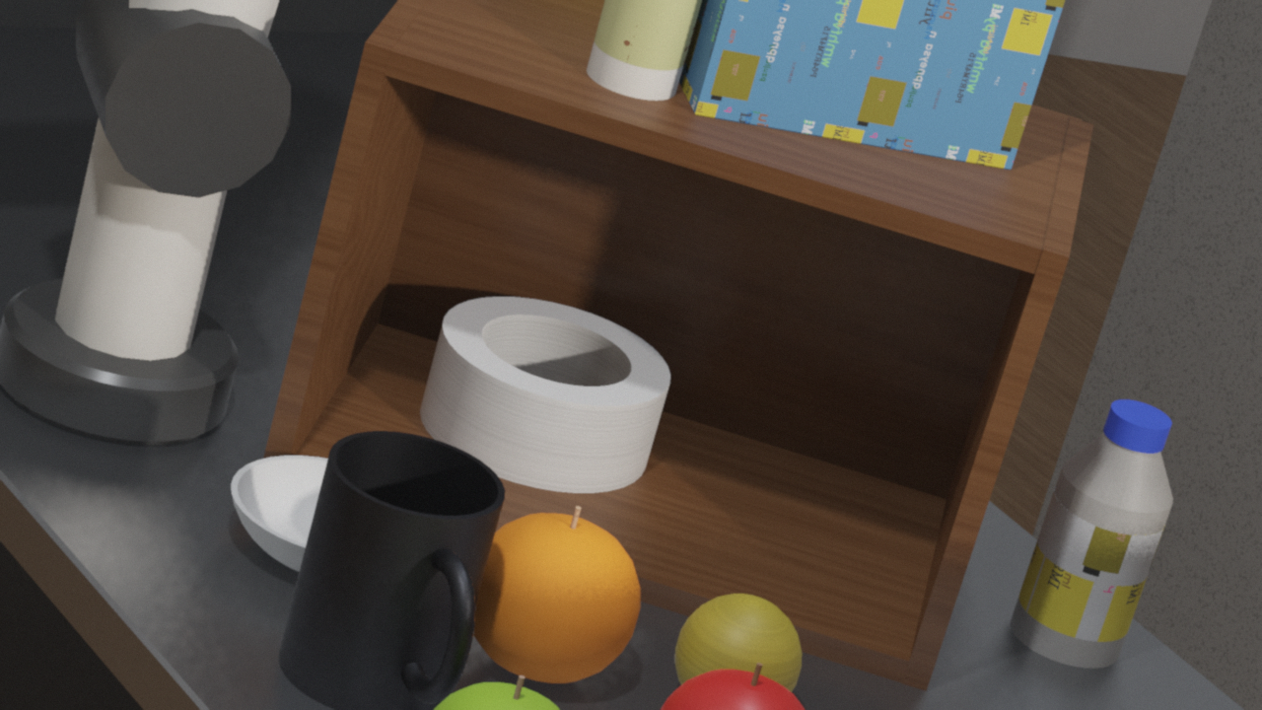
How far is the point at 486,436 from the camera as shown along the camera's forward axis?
1.906m

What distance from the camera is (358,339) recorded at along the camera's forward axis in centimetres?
197.9

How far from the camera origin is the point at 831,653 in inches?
72.84

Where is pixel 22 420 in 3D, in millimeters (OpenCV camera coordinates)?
(-287, 31, 1862)

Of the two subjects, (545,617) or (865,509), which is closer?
(545,617)

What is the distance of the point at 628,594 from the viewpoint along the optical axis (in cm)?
173.9

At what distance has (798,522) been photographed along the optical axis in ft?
6.400

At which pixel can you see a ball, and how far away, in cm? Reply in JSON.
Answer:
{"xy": [739, 640], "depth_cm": 174.1}

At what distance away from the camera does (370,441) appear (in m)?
1.712

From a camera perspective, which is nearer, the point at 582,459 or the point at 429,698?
the point at 429,698

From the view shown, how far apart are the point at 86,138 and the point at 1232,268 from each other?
2.007 meters

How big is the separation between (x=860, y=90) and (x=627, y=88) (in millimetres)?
107

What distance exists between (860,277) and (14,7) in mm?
599

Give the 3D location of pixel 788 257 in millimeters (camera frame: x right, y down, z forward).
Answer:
(79, -49, 1987)

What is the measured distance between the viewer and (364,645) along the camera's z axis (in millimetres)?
1678

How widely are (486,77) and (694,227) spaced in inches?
9.45

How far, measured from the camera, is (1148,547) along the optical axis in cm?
189.4

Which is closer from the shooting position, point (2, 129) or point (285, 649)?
point (285, 649)
